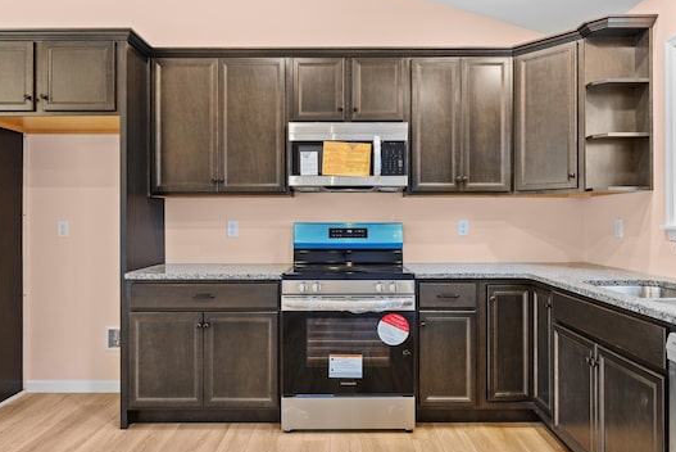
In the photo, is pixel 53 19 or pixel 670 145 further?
pixel 53 19

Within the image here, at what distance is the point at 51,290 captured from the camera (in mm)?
3523

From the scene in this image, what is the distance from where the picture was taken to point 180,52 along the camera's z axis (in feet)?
10.5

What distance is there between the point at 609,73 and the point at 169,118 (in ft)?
8.69

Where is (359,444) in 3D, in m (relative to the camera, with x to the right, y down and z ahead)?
(0.12, 1.17, 2.73)

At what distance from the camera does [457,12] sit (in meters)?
3.55

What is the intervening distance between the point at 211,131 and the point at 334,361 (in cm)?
160

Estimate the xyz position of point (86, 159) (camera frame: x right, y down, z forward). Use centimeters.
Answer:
(-172, -45, 349)

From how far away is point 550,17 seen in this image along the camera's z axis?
333 centimetres

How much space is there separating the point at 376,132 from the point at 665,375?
1.98 m

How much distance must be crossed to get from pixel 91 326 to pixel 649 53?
391 cm

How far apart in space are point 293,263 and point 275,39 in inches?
62.0

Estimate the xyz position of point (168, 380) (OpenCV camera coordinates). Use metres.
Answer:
(-0.97, 0.89, 2.93)

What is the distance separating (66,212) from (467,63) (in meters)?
2.87

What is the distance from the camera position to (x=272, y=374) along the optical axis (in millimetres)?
2926

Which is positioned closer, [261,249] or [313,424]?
[313,424]

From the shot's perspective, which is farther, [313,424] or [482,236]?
[482,236]

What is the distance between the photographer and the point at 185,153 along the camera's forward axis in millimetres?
3209

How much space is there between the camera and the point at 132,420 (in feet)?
9.88

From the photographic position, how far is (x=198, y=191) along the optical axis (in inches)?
127

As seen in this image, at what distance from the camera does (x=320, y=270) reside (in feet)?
10.1
